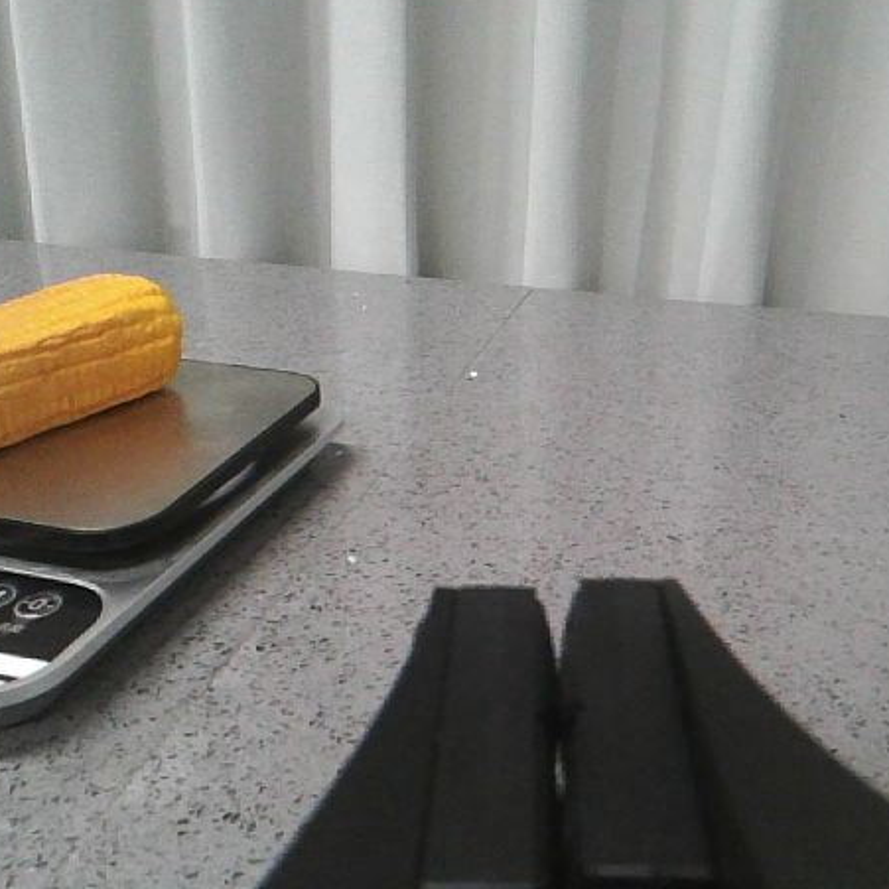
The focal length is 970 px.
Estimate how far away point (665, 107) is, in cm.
67.5
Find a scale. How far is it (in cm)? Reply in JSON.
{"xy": [52, 539], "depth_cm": 28.3}
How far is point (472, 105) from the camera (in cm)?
70.5
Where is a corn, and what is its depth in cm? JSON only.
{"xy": [30, 365], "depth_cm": 32.3}
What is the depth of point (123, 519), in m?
0.287
